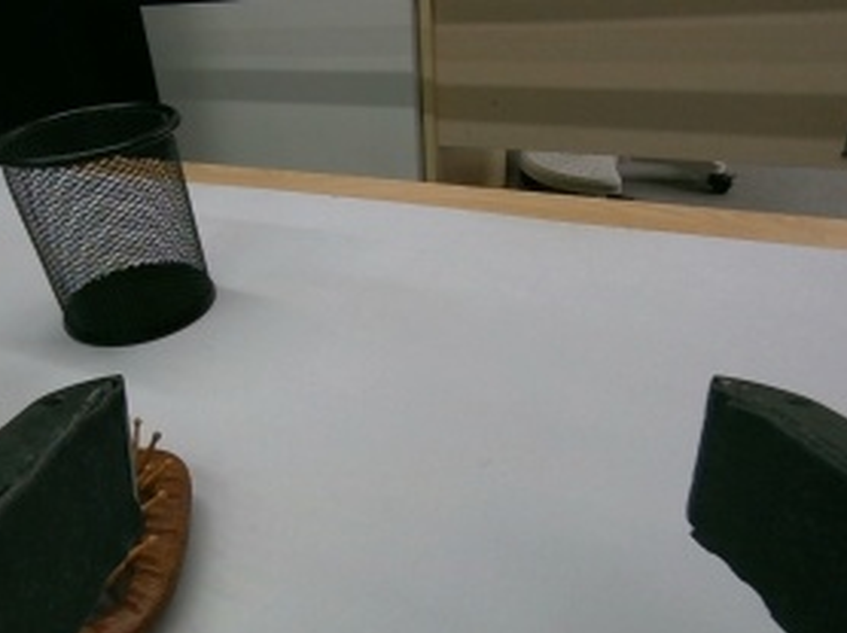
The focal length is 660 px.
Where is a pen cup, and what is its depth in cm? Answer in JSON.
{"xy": [89, 165], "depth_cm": 28.4}
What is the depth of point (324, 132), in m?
1.602
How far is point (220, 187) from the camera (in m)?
0.527
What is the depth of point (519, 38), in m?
1.327
